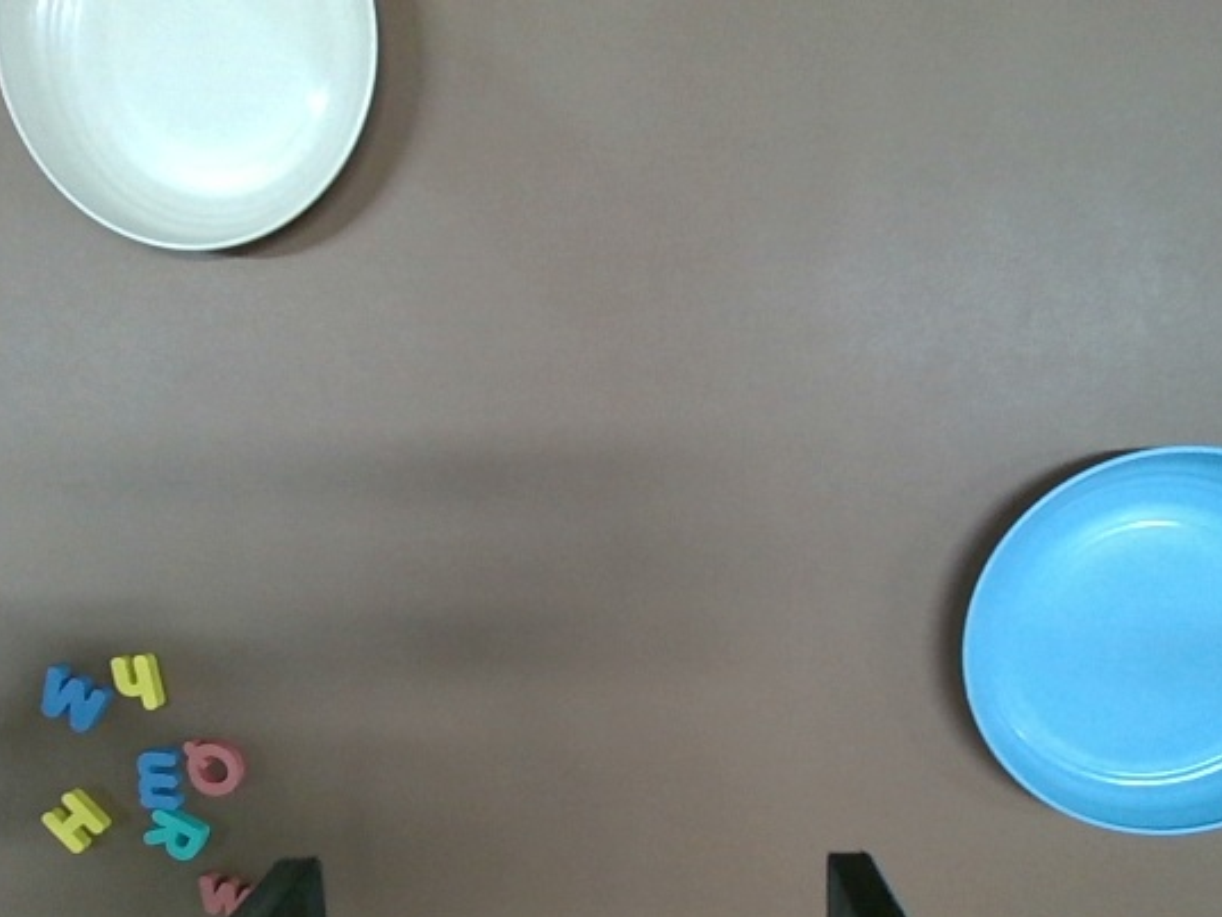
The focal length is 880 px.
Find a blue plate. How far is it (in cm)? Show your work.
Location: (1163, 624)
Edge pixels: (1160, 449), (1160, 833)
Apparent size = 833 - 449 = 384 px
Real size ≈ 19.6 cm
Distance = focal length · real size / apparent size = 880 · 19.6 / 384 = 44.9 cm
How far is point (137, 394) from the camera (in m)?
0.487
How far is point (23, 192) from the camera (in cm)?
47.4
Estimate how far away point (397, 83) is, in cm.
44.3
